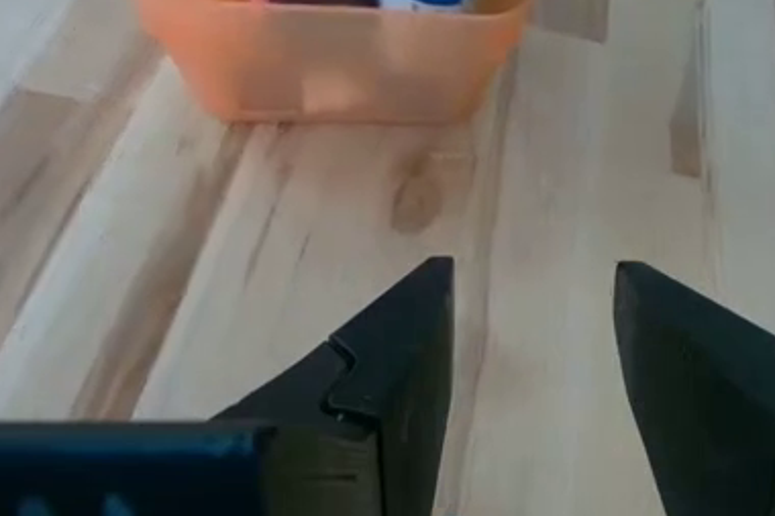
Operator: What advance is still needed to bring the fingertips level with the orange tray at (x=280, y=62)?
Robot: Around 0.117 m forward.
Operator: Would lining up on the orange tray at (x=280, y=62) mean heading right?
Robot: no
